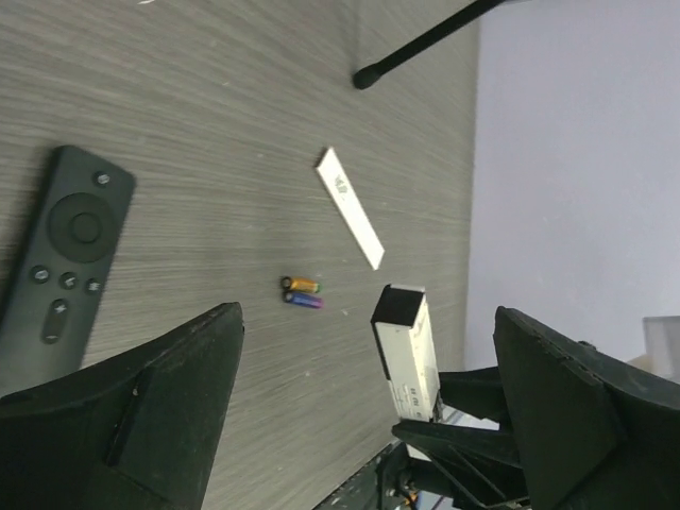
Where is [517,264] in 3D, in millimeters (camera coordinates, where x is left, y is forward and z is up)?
(-325, 813, -16)

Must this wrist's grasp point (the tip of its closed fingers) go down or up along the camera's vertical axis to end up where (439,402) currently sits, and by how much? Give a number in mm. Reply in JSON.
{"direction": "down", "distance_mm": 76}

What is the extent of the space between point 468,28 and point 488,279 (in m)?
0.444

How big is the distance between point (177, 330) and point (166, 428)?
0.026 metres

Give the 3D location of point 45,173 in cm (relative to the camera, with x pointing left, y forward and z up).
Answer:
(13.3, 21.6, 3.7)

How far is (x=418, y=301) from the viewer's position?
23.5cm

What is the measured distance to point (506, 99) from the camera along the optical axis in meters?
0.826

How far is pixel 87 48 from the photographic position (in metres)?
0.231

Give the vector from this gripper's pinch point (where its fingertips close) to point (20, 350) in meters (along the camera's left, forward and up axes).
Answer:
(0.141, 0.051, -0.021)

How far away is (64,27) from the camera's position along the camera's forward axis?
221mm

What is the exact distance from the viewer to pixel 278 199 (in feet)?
1.177

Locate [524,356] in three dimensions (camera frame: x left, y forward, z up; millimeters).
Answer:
(-47, 113, -26)

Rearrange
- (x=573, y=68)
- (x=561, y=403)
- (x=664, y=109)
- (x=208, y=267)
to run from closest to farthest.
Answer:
(x=561, y=403)
(x=208, y=267)
(x=664, y=109)
(x=573, y=68)

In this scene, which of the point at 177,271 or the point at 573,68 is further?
the point at 573,68

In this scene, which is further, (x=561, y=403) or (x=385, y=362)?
(x=385, y=362)

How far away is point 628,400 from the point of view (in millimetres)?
67

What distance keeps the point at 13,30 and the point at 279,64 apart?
0.183m

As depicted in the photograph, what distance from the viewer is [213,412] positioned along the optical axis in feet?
0.401

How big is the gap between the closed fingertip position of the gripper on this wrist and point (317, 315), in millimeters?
267

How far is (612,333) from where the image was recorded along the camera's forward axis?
74.0 cm

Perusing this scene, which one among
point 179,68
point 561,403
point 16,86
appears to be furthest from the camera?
point 179,68

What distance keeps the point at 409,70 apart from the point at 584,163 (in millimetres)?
398

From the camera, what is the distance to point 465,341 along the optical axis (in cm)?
84.3

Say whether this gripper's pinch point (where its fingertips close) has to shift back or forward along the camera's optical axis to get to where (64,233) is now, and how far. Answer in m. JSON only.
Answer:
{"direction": "forward", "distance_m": 0.063}

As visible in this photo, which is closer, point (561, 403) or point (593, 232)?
point (561, 403)

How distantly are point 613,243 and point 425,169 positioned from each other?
1.235 feet

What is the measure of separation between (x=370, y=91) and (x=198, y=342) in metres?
0.419
